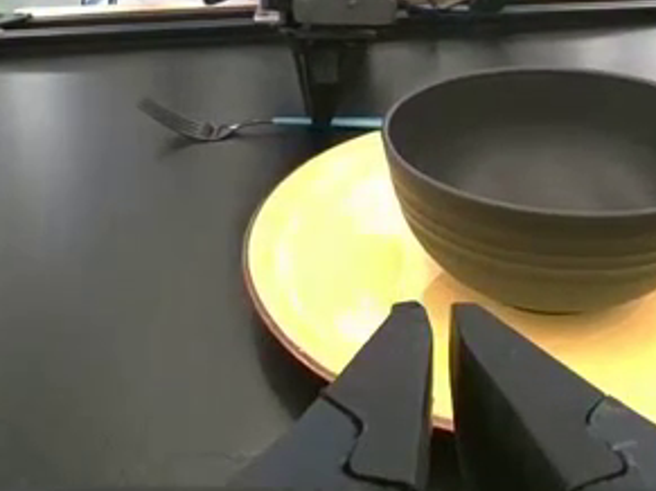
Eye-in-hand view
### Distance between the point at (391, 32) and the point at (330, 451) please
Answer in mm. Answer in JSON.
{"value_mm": 660}

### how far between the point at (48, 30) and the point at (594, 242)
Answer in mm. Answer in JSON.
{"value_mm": 617}

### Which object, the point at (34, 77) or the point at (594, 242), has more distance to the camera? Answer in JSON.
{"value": "point at (34, 77)"}

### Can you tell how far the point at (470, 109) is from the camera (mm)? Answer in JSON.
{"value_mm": 387}

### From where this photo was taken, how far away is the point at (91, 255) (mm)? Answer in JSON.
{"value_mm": 398}

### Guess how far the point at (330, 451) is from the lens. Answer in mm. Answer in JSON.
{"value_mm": 64}

